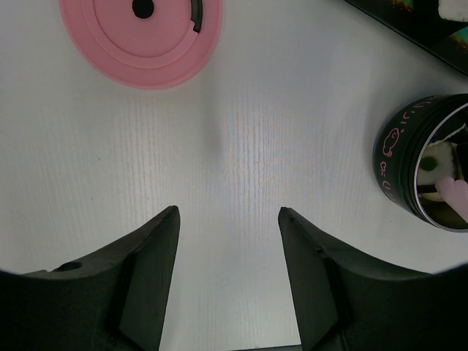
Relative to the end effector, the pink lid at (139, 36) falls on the left.
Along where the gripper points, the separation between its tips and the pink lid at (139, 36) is 0.15 meters.
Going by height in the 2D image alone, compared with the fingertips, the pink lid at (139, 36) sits higher.
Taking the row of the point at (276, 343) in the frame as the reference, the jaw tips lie above it.
